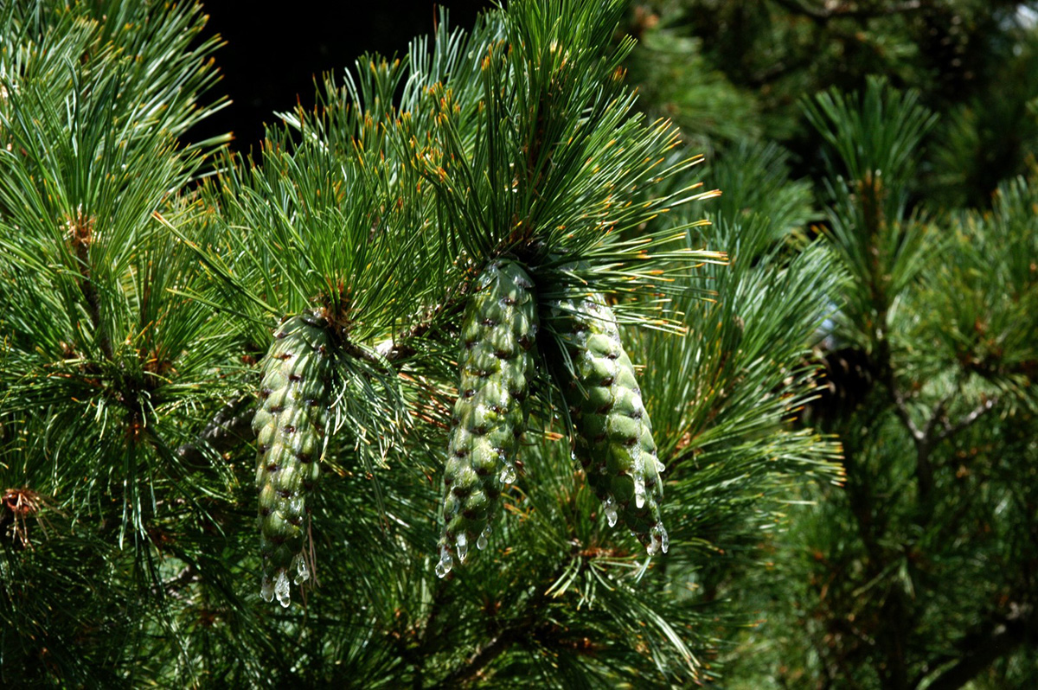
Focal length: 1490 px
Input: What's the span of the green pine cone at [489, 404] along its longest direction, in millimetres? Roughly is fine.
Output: approximately 143 mm
